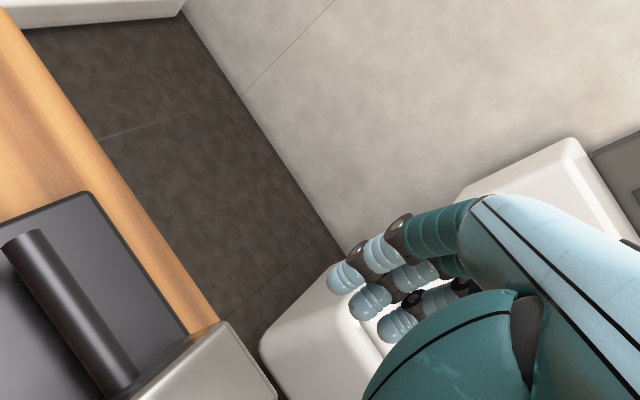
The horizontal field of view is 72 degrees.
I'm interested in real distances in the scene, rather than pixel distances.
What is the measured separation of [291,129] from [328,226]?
390 mm

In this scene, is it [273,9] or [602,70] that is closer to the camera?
[602,70]

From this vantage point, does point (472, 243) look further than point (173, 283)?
No

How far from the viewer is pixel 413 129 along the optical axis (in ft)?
4.431

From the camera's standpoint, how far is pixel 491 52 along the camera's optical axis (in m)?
1.156

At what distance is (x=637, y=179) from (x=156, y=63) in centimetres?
141.8

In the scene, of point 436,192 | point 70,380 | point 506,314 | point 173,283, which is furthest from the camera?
point 436,192

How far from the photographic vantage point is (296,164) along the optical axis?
1642 mm

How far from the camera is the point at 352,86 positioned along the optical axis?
1401 millimetres

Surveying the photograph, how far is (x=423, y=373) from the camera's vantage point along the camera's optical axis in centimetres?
7.7

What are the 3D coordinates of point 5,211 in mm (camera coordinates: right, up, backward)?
(-192, -7, -269)

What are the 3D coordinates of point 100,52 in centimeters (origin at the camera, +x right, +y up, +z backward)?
(-66.1, 44.4, -132.7)

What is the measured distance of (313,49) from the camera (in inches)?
55.98

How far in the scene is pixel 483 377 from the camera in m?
0.071

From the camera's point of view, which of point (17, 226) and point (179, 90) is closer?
point (17, 226)

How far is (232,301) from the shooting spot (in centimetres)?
127.7

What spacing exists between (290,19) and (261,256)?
770 mm

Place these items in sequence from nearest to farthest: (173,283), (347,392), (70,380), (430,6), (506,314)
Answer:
(506,314) < (70,380) < (173,283) < (347,392) < (430,6)

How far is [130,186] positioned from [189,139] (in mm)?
277

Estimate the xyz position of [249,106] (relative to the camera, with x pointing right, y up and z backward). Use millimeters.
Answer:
(-264, 351, -1652)

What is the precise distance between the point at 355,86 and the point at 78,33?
843 millimetres

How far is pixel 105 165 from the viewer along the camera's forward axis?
1.066ft

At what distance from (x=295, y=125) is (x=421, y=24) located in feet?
1.829
